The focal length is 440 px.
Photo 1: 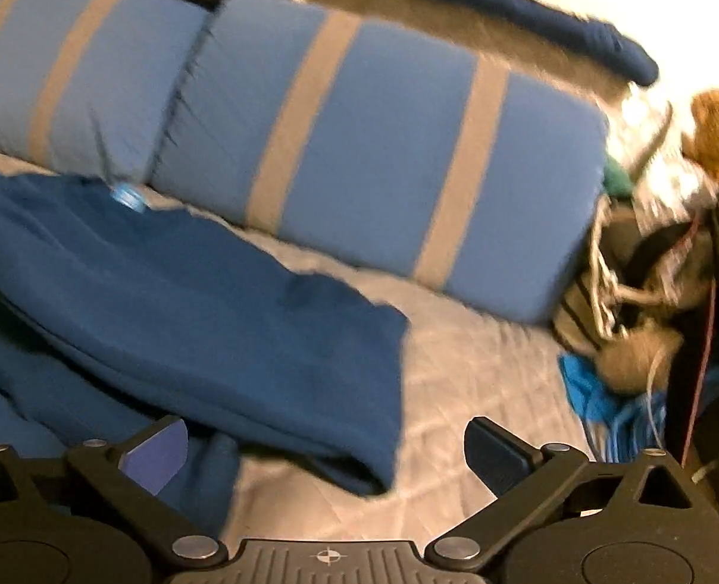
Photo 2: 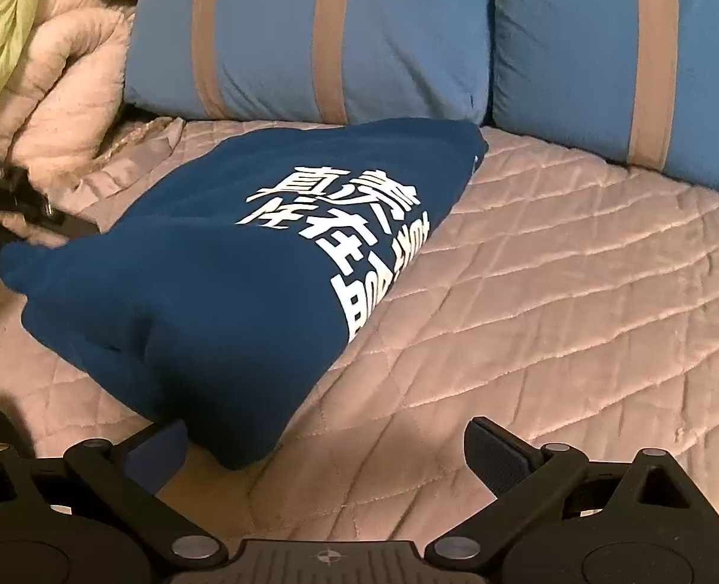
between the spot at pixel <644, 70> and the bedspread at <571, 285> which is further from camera The spot at pixel <644, 70>.
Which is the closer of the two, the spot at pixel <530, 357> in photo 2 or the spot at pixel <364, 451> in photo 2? The spot at pixel <364, 451> in photo 2.
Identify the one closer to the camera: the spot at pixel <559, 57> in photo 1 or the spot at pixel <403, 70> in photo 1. The spot at pixel <403, 70> in photo 1.
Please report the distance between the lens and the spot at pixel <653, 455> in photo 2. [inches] 3.0 inches.
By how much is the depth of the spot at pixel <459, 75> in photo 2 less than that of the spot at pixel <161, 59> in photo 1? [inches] 2.9 inches.
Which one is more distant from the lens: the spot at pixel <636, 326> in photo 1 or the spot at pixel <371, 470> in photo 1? The spot at pixel <636, 326> in photo 1.
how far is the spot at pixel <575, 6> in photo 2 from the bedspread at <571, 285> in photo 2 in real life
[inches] 11.5 inches.
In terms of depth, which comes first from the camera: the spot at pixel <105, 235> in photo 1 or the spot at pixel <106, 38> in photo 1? The spot at pixel <105, 235> in photo 1.
